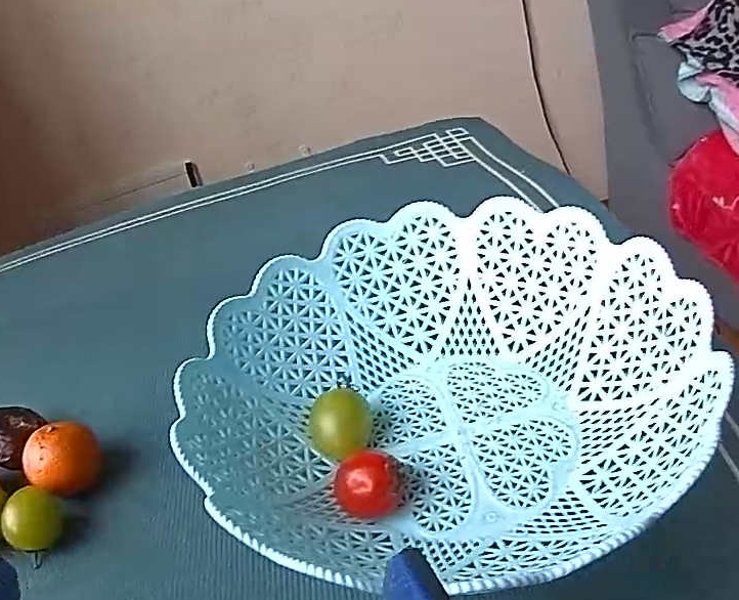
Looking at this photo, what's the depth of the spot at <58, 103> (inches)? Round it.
51 in.
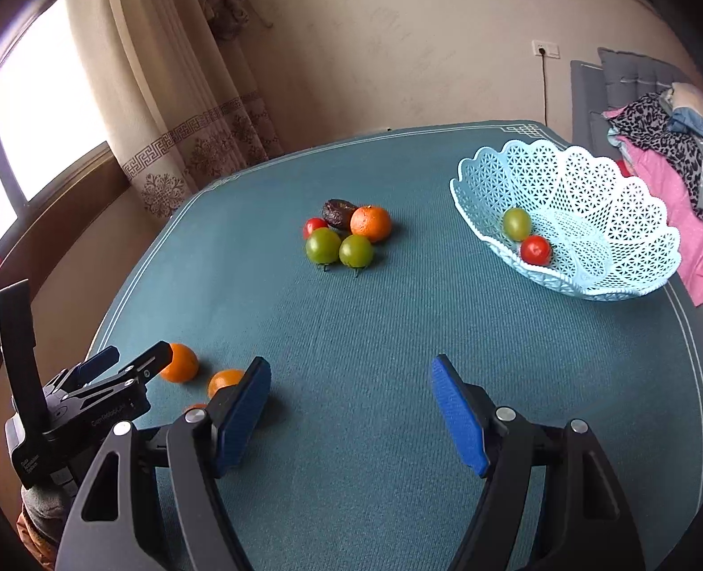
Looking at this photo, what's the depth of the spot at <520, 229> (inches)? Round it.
8 in.
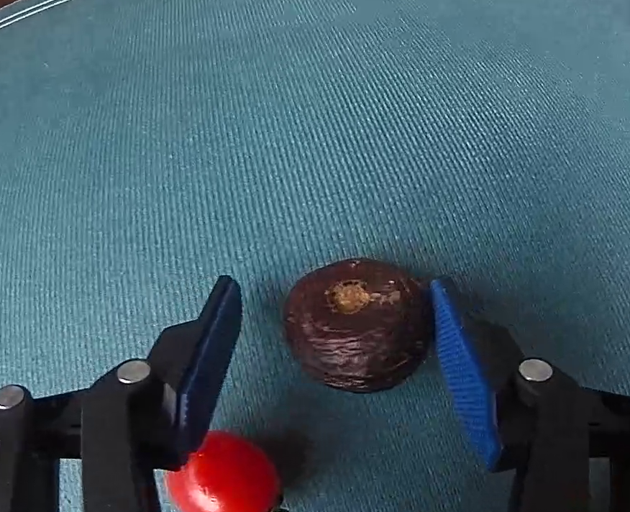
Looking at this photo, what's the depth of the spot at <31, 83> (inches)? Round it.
8 in.
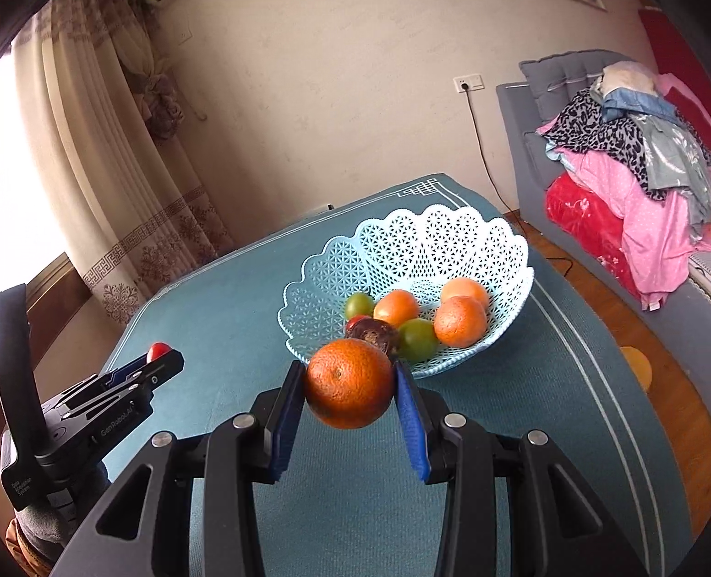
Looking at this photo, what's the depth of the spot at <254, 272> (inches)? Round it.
19 in.
